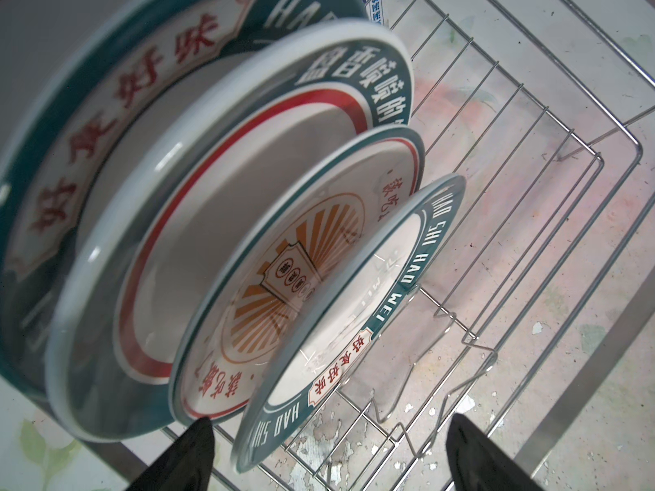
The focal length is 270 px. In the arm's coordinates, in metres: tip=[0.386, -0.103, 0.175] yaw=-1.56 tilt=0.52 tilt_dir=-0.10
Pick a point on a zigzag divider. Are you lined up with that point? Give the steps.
Zigzag divider: pixel (469, 340)
Spot straight below the gripper: (317, 358)
Gap right in the picture ≈ 0.151 m
Gap up in the picture ≈ -0.005 m (measured in the arm's xy plane; from this camera angle, the point appears above the landing spot)
Picture right, in the arm's axes = (cos(yaw), sin(yaw)) = (cos(-1.56), sin(-1.56)) = (0.011, -1.000)
Picture up, in the arm's axes = (-sin(yaw), cos(yaw)) = (1.000, 0.011)
Move = gap right × picture right + gap up × picture up = 0.151 × (0.011, -1.000) + (-0.005) × (1.000, 0.011) = (-0.003, -0.151) m
Target = tip + move = (0.386, -0.103) + (-0.003, -0.151) = (0.383, -0.254) m
Distance to move = √((-0.003)² + (-0.151)²) = 0.151 m
Lined up (within 0.02 m)? 0.151 ≥ 0.02, so no
